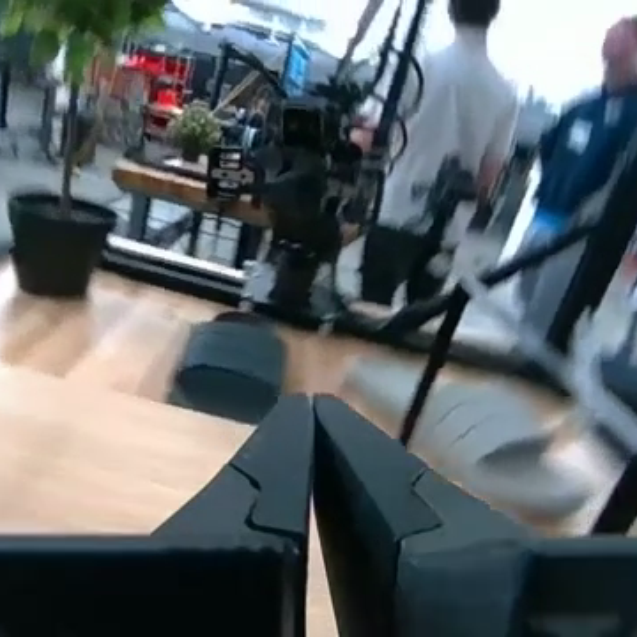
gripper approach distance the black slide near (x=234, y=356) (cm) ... 37.9
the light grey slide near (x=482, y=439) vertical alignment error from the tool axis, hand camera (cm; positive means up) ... -20.9
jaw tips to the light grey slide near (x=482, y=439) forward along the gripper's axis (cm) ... 33.7
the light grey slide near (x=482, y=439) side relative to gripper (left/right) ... right
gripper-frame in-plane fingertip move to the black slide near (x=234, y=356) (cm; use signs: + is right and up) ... (-4.2, -14.9)
